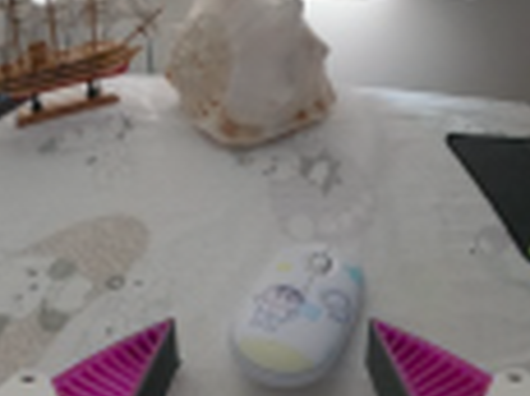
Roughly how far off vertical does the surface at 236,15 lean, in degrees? 38
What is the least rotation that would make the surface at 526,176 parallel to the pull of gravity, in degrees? 88
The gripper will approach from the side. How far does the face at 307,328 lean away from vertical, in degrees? 84
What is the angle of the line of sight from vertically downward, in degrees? 53
